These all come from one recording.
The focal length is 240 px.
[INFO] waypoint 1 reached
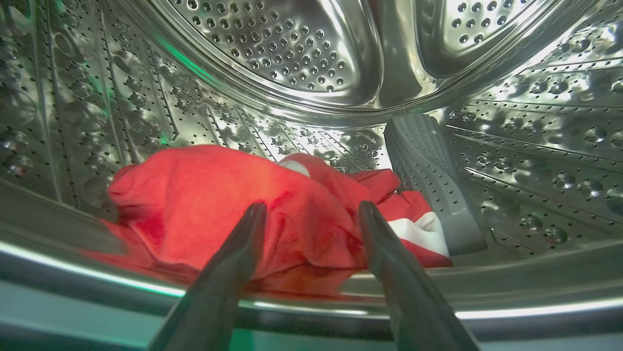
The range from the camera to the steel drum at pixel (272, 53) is 28.2cm.
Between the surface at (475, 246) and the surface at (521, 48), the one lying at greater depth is the surface at (521, 48).
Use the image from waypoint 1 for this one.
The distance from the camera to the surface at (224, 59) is 28.5cm.
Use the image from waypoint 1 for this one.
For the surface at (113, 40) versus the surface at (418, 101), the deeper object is the surface at (418, 101).
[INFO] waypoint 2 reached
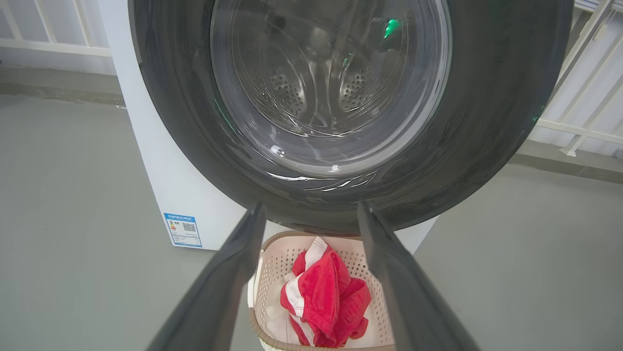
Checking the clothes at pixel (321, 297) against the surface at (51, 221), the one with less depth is the clothes at pixel (321, 297).
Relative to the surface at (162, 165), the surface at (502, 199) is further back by 65.9cm.
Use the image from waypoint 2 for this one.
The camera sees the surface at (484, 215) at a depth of 96.2cm.
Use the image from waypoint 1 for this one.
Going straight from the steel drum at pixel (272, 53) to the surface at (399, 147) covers 18.7cm.
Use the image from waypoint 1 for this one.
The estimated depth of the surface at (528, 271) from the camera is 9.3cm.
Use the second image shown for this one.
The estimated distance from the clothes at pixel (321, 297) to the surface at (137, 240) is 47.5cm.
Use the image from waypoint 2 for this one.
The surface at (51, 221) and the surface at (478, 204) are 145.8cm apart.
